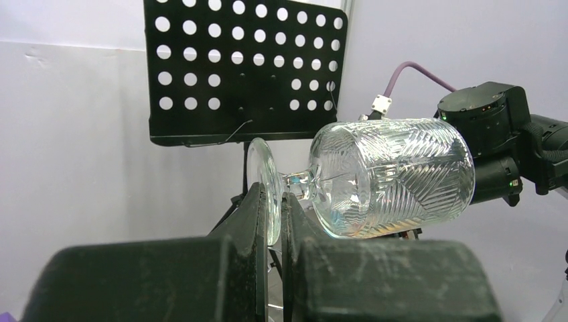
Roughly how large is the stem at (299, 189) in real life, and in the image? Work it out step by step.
Physical span ≈ 1.4 cm
Edges: (296, 172), (301, 199)
Span in pixels = √((301 − 296)² + (199 − 172)²) = 27 px
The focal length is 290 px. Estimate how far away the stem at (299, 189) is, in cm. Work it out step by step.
Depth = focal length × physical span / span in pixels = 290 × 1.4 / 27 = 15.0 cm
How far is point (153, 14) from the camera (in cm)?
46.7
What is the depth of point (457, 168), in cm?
14.7
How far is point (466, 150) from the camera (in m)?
0.150
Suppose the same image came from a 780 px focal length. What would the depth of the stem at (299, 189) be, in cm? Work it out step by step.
Depth = focal length × physical span / span in pixels = 780 × 1.4 / 27 = 40.4 cm
